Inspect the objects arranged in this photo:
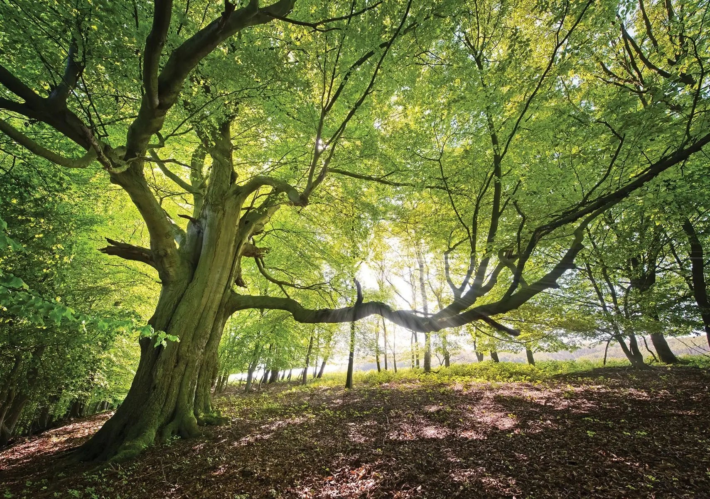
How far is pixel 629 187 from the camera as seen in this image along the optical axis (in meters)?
3.54

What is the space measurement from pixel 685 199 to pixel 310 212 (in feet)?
27.9

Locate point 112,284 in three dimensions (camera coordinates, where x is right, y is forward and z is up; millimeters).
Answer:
(-6866, 8250, -982)

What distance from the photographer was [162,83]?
3.15m

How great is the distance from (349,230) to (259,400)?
8.60 m

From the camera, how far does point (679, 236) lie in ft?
26.2

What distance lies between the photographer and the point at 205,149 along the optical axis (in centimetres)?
683

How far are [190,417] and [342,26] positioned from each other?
22.9 feet

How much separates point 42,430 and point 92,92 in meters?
12.3

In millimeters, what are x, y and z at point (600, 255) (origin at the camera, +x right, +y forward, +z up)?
(6120, 7266, -140)

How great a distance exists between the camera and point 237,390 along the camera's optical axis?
21031 mm

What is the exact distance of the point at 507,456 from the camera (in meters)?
4.10

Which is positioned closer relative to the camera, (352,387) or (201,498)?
(201,498)

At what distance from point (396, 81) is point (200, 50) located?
3236mm

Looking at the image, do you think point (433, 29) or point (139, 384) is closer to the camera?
point (433, 29)

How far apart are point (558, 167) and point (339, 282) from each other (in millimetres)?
6057

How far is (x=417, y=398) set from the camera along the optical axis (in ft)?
28.5

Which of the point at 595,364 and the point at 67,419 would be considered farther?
the point at 595,364

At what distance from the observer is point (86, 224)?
762cm

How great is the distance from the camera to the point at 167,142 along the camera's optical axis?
6.73 meters

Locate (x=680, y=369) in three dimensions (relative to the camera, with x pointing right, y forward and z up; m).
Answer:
(9.69, 8.69, -3.58)

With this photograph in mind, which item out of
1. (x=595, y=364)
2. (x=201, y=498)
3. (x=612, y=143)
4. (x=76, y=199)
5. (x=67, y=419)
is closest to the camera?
(x=201, y=498)

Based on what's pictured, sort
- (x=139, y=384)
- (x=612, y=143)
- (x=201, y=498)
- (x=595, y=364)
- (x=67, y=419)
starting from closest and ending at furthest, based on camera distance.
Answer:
(x=201, y=498) < (x=612, y=143) < (x=139, y=384) < (x=67, y=419) < (x=595, y=364)
